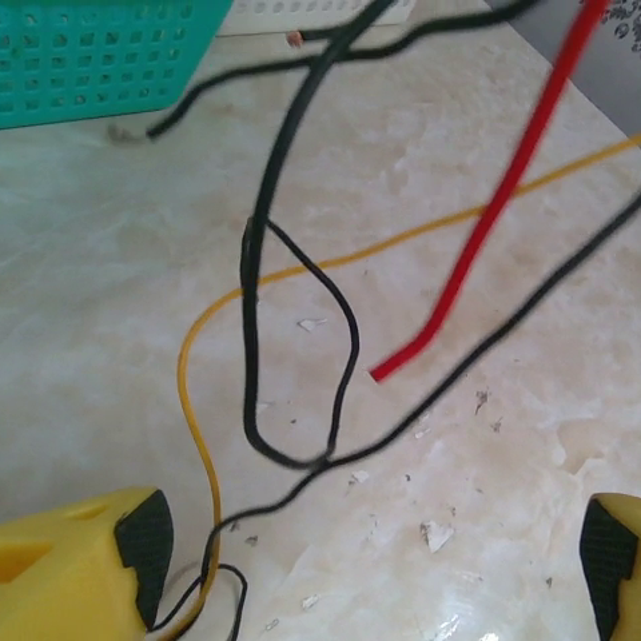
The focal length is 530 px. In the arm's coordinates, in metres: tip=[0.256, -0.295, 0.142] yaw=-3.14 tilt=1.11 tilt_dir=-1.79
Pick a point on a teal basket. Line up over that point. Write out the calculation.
Teal basket: at (50, 60)
Where the gripper would land: (232, 603)
Offset right in the picture: about -0.120 m
Offset up in the picture: about 0.191 m
Picture right, in the arm's axes = (cos(yaw), sin(yaw)) = (cos(-3.14), sin(-3.14)) = (-1.000, -0.002)
Picture up, in the arm's axes = (-sin(yaw), cos(yaw)) = (0.002, -1.000)
Move = offset right * picture right + offset up * picture up = -0.120 * (-1.000, -0.002) + 0.191 * (0.002, -1.000) = (0.120, -0.191) m
Goal = tip + move = (0.256, -0.295) + (0.120, -0.191) = (0.376, -0.486) m
Distance to move = sqrt(0.120^2 + (-0.191)^2) = 0.226 m
Already lined up (within 0.02 m)? 0.226 >= 0.02, so no
